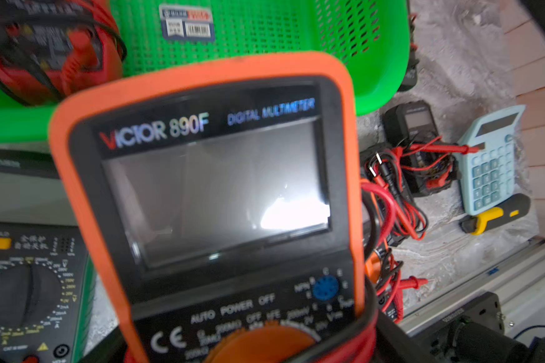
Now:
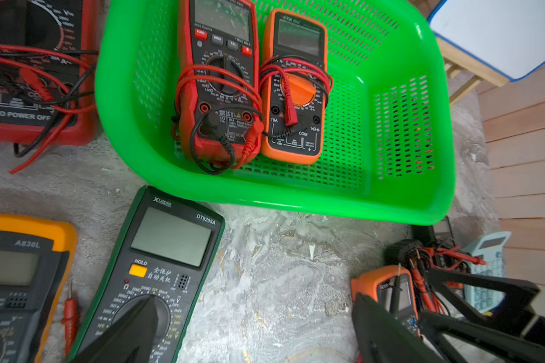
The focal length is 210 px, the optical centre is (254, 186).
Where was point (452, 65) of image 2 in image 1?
out of view
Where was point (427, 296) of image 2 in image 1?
[395, 204]
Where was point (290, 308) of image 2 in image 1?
hidden
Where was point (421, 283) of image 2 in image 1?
[386, 190]
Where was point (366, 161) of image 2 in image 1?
hidden
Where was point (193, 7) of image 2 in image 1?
out of view
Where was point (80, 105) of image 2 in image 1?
out of view
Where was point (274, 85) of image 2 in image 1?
out of view
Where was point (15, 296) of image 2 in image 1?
out of view
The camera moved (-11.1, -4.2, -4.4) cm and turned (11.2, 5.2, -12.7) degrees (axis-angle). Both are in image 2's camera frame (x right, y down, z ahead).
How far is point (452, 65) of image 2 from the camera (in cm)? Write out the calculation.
Match in image 1: out of view, so can't triangulate
Depth ≈ 36.2 cm
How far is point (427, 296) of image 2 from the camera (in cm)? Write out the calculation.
Match in image 1: (395, 204)
Lens distortion: small, but non-square pixels can throw off triangulation
Depth ≈ 29.0 cm
